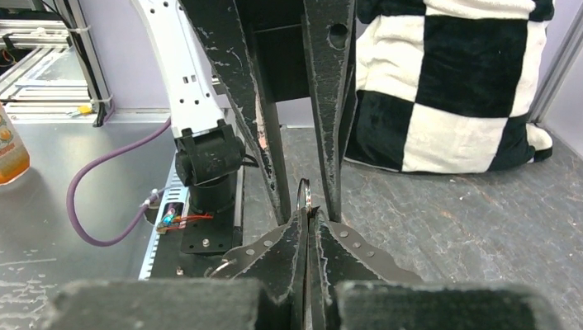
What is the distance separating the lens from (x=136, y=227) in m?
0.54

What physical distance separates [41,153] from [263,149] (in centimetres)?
68.4

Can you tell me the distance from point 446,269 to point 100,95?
2.393 ft

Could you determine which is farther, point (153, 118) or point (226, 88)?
point (153, 118)

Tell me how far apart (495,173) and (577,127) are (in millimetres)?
278

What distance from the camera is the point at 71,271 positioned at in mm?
476

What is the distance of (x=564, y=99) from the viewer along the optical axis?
0.80 meters

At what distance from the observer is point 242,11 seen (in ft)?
0.45

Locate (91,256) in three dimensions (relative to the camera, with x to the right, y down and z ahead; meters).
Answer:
(-0.272, 0.126, 0.495)

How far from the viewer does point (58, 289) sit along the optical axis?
0.45 metres

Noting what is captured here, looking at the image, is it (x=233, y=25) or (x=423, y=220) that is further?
(x=423, y=220)

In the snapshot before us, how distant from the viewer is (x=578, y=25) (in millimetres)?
733

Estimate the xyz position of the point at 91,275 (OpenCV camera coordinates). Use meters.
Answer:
(-0.258, 0.144, 0.470)

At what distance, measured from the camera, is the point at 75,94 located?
84.8 cm

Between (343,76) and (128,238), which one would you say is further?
(128,238)

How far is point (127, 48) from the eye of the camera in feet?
2.39

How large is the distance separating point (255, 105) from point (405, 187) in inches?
20.87

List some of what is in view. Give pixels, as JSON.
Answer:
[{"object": "keyring", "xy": [308, 195]}]
